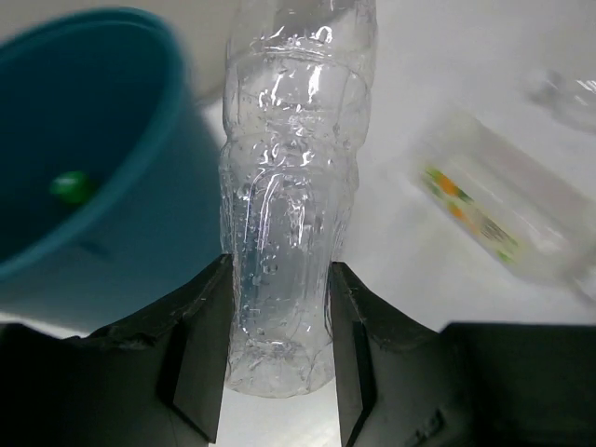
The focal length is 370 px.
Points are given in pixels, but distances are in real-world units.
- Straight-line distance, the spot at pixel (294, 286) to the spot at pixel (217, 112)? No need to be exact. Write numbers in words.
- Fifty-one centimetres.
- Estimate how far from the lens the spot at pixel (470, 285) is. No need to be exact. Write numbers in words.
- Thirty-eight centimetres.
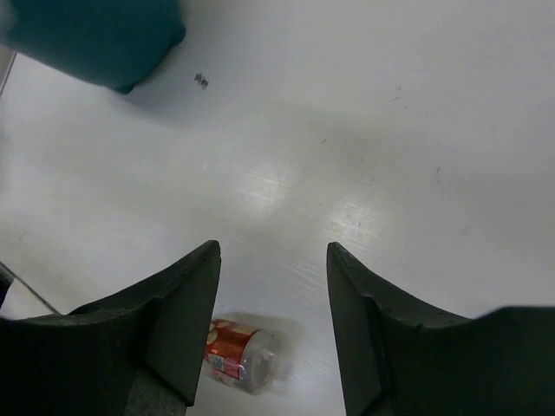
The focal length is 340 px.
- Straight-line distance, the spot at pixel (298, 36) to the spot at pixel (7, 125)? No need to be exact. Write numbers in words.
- Sixty-four centimetres.
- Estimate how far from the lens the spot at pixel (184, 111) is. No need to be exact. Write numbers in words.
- Forty-six centimetres.
